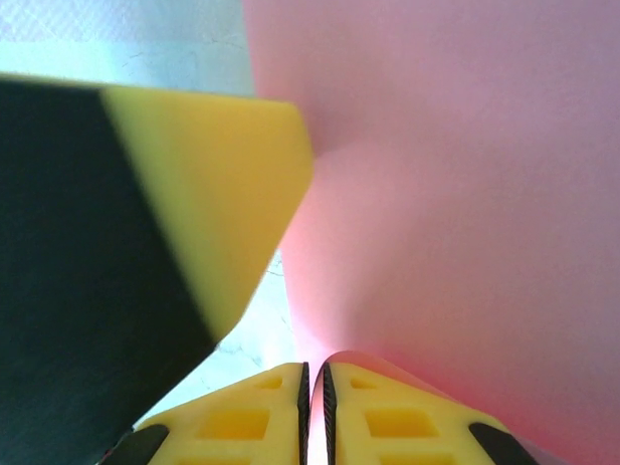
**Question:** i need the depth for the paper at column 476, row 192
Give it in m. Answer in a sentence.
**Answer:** I'd say 0.065 meters.

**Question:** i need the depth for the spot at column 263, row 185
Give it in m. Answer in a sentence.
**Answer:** I'd say 0.062 meters.

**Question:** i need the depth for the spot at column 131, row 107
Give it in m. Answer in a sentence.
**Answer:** I'd say 0.042 meters.

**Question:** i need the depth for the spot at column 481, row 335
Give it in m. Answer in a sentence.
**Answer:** I'd say 0.073 meters.

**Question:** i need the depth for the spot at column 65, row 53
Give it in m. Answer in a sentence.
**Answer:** I'd say 0.167 meters.

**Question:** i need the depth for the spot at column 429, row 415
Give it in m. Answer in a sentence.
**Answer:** I'd say 0.066 meters.

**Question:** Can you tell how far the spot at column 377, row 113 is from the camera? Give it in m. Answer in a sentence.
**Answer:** That's 0.074 meters.

